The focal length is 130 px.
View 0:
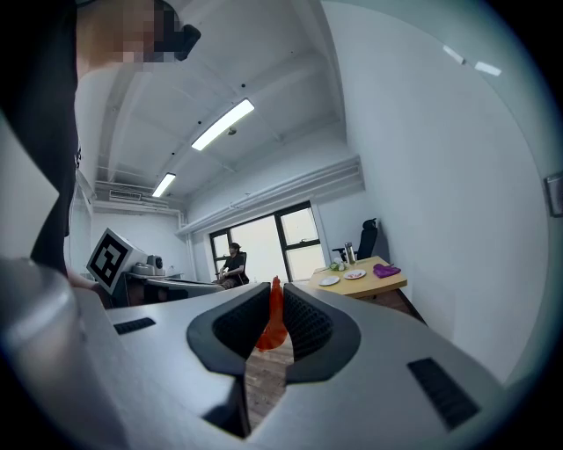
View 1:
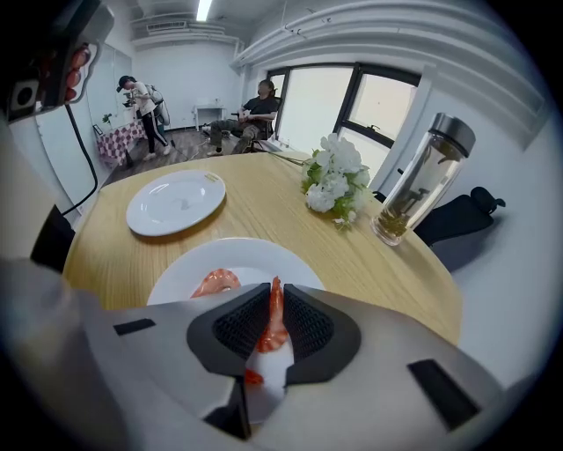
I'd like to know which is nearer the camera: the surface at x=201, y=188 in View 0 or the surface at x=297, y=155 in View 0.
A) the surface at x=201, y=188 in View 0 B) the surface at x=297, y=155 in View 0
B) the surface at x=297, y=155 in View 0

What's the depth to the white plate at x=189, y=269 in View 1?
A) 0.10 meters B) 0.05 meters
A) 0.10 meters

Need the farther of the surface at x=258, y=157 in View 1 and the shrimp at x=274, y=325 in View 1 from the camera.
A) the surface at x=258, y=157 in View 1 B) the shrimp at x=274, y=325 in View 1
A) the surface at x=258, y=157 in View 1

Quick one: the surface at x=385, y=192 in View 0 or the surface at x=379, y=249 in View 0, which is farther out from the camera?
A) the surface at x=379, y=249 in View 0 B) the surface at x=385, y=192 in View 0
A) the surface at x=379, y=249 in View 0

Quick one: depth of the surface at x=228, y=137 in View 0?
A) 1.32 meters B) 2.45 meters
B) 2.45 meters

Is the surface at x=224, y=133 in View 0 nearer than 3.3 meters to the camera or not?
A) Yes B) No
A) Yes

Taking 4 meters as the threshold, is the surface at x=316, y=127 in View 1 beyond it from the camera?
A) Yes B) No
B) No

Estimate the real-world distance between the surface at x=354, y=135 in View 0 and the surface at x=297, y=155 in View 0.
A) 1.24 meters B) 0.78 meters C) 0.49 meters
A) 1.24 meters

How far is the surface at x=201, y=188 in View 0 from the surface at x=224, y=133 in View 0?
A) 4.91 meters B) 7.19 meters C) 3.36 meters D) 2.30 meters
D) 2.30 meters

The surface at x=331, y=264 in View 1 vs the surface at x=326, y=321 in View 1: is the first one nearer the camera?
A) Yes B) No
B) No

